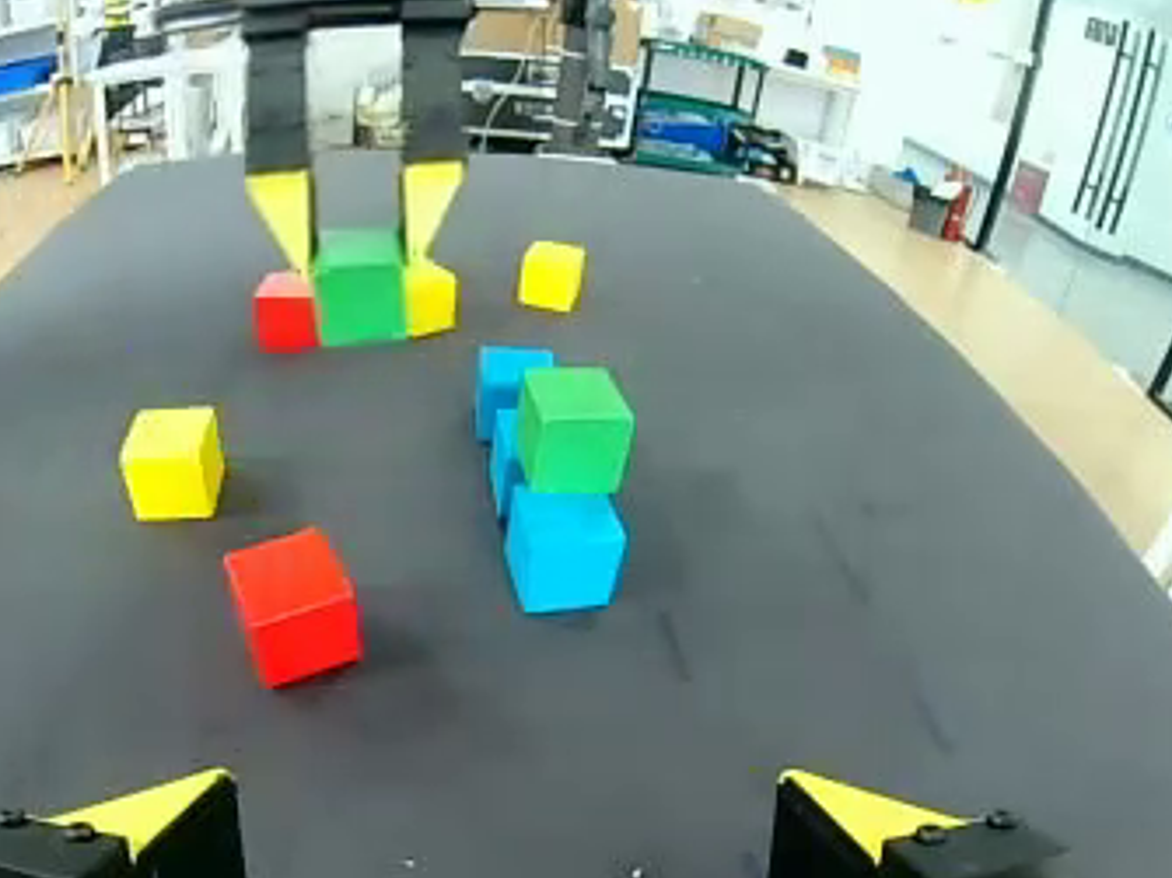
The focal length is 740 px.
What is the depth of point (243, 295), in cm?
39.4
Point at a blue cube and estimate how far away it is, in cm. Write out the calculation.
Position in the image: (561, 547)
Edge pixels: (558, 609), (570, 494)
Span in the image = √((570 − 558)² + (609 − 494)²) = 116 px
True span ≈ 3.7 cm
Distance = focal length × true span / span in the image = 740 × 3.7 / 116 = 23.6 cm
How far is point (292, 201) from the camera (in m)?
0.211
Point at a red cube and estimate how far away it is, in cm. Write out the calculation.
Position in the image: (288, 582)
Edge pixels: (275, 538), (317, 672)
Span in the image = √((317 − 275)² + (672 − 538)²) = 140 px
True span ≈ 4.0 cm
Distance = focal length × true span / span in the image = 740 × 4.0 / 140 = 21.1 cm
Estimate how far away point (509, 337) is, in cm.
38.1
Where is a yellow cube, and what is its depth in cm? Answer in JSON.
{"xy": [173, 452], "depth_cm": 23.3}
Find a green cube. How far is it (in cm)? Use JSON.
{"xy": [575, 425], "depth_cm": 21.9}
